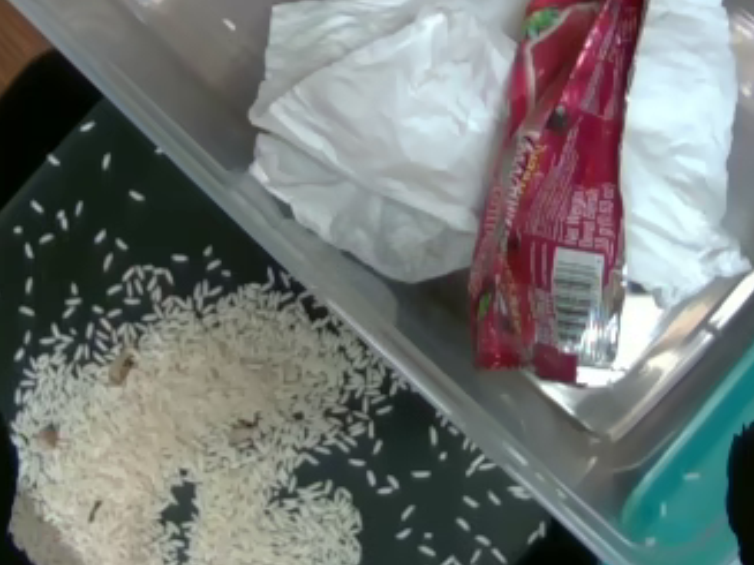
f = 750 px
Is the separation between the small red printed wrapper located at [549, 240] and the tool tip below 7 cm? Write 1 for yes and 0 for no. 0
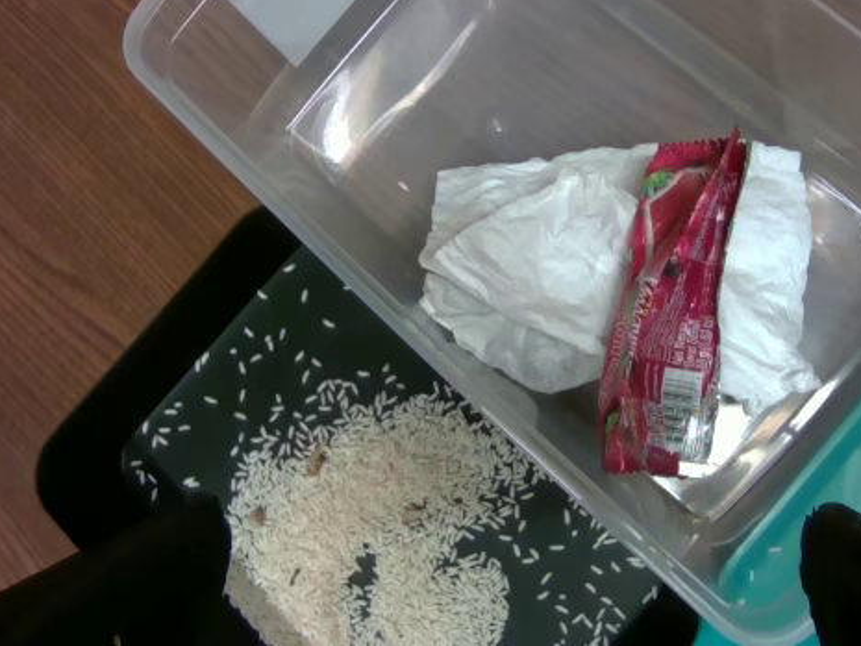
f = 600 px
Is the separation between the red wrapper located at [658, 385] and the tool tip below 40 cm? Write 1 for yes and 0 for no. 1
